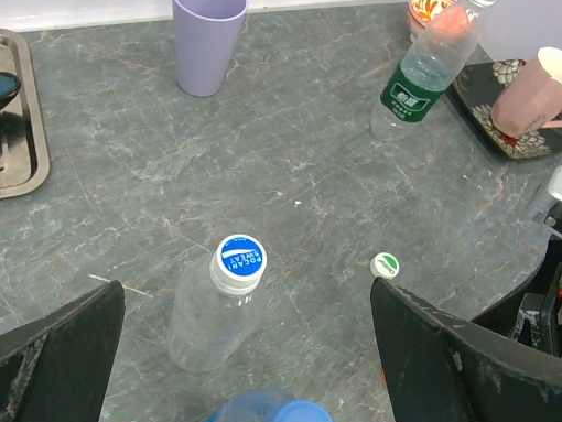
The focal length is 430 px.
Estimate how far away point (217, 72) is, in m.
0.553
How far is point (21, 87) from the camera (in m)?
0.524
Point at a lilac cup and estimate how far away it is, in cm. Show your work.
Pixel: (209, 4)
Endpoints: (174, 34), (238, 34)
Size in pixels = 238 − 174 = 64 px
Real size ≈ 7.5 cm
Depth = focal length × real size / size in pixels = 430 × 7.5 / 64 = 50.4 cm
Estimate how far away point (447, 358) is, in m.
0.093
